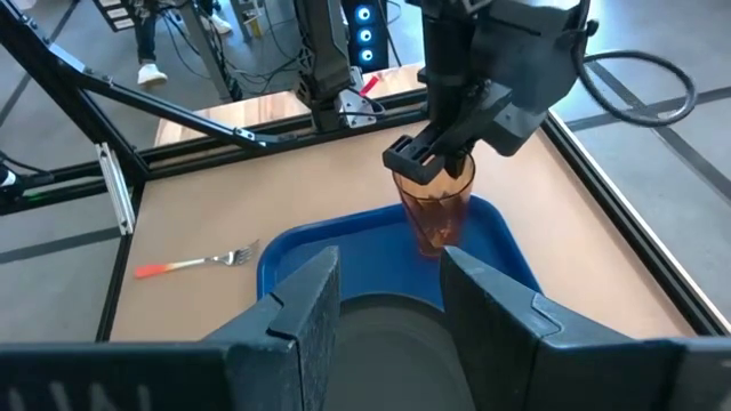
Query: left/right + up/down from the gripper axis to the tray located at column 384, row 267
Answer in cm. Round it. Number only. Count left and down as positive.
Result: -2, 22
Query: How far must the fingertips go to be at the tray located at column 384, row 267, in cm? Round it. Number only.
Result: 45
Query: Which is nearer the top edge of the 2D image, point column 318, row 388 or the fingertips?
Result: the fingertips
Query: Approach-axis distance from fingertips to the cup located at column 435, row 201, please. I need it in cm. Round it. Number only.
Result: 29
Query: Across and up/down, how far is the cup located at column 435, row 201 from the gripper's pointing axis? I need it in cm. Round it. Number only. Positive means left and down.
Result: -7, 8
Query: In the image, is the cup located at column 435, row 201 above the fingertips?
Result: yes
